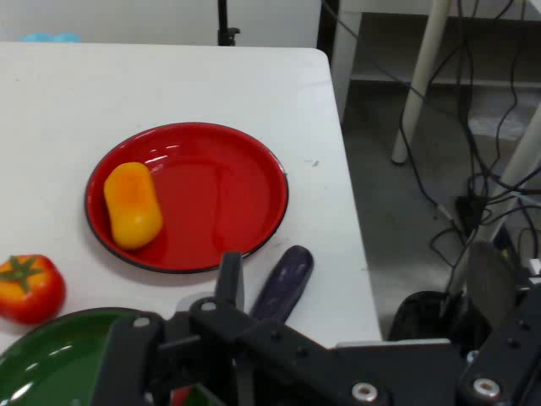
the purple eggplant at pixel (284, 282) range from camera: 535 mm
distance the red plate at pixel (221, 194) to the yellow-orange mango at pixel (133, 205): 117 mm
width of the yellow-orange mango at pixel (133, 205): 56 mm
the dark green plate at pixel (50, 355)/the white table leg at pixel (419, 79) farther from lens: the white table leg
